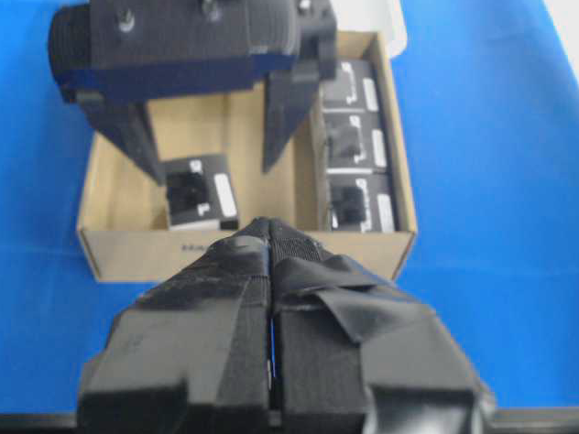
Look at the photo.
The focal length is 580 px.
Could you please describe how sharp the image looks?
The image is somewhat soft and slightly blurry.

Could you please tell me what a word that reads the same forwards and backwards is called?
A palindrome

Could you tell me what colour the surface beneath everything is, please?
Bright blue

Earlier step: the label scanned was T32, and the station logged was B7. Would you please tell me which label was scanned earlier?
T32

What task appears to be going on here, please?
Packing or unpacking small black boxes

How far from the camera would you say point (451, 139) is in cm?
It's about 50.8 cm away.

